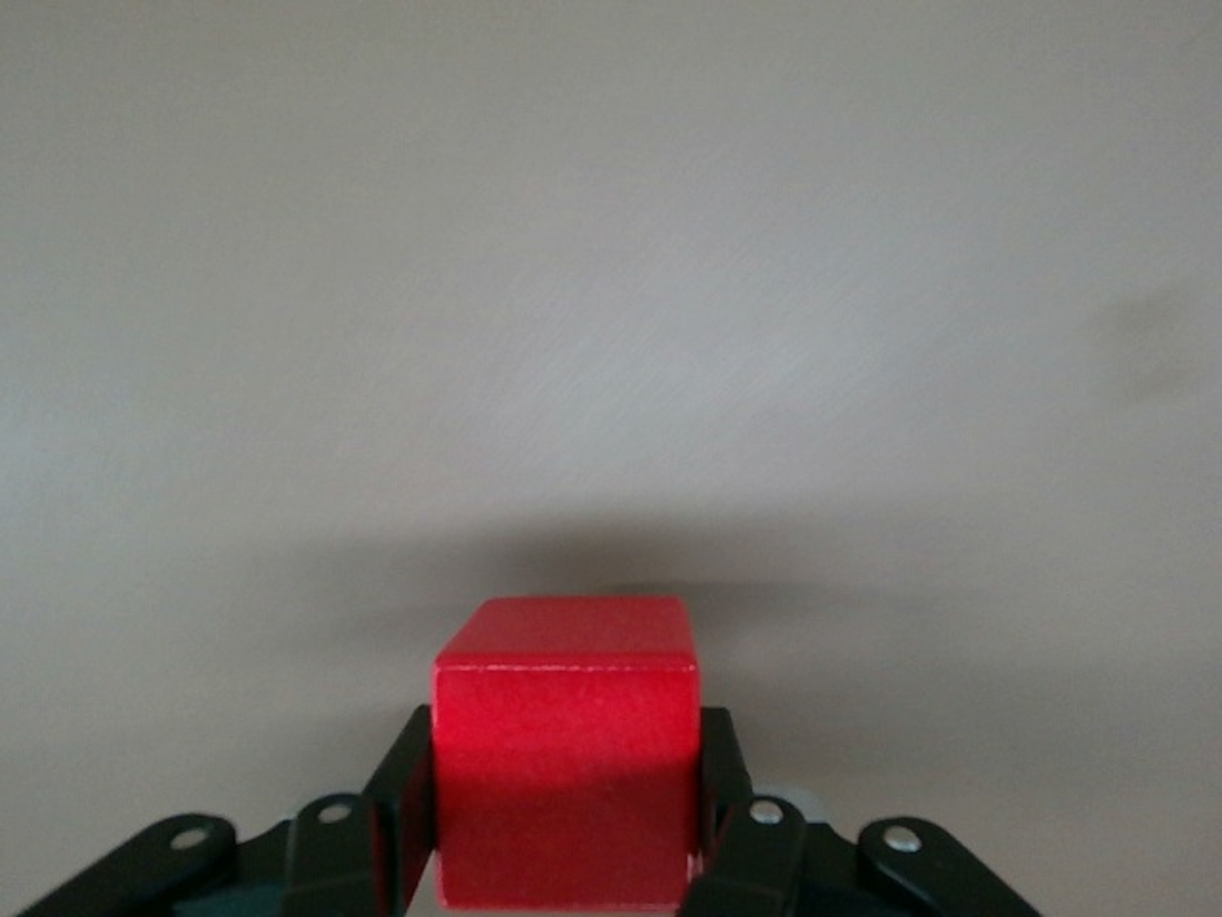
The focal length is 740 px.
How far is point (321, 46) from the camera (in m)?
0.206
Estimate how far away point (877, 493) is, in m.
0.202
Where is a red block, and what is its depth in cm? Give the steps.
Position in the image: (566, 698)
Edge pixels: (434, 753), (697, 753)
Size in the image = 697 − 434 = 263 px
Physical size ≈ 5.0 cm
Depth = focal length × physical size ÷ size in the image = 740 × 5.0 ÷ 263 = 14.1 cm
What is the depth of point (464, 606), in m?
0.207
